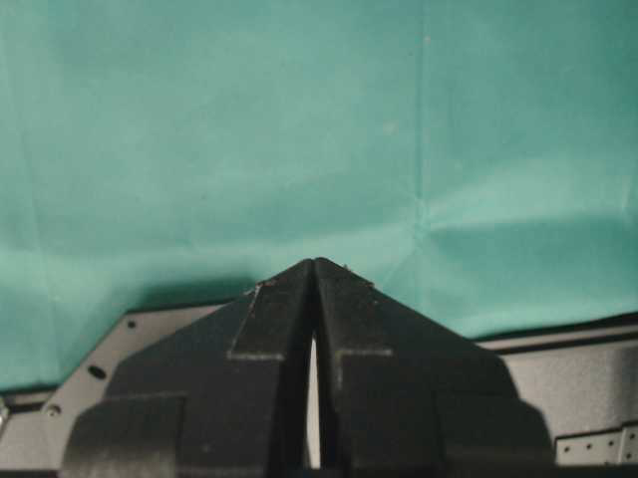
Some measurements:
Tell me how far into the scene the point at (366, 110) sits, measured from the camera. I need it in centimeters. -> 38.0
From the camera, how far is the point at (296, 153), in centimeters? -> 38.1
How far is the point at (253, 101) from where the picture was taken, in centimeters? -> 36.6
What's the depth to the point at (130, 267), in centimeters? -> 38.5
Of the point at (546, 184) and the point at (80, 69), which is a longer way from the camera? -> point at (546, 184)
